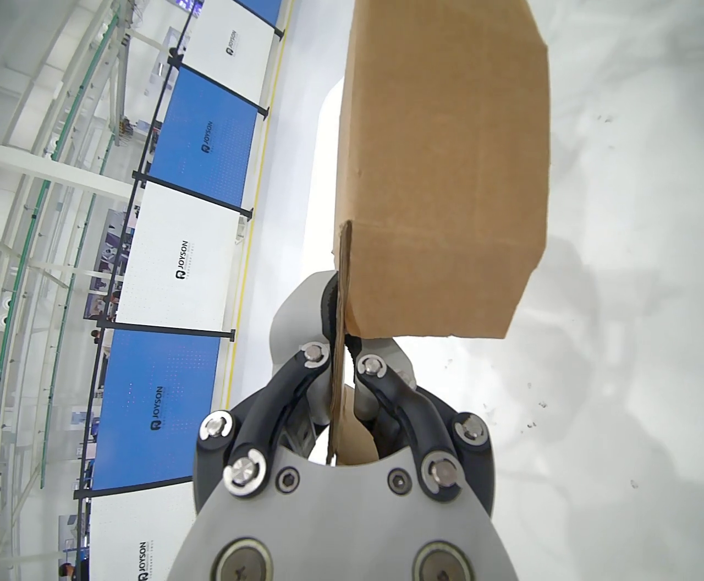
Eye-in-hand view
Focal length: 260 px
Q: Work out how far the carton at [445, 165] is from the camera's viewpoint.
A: Around 0.08 m
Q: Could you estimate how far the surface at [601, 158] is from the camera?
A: Around 0.21 m
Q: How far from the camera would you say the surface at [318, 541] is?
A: Around 0.05 m
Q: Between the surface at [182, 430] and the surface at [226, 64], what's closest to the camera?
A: The surface at [182, 430]
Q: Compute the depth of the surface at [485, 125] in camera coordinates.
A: Around 0.09 m
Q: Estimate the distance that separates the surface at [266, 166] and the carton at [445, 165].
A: Around 3.09 m
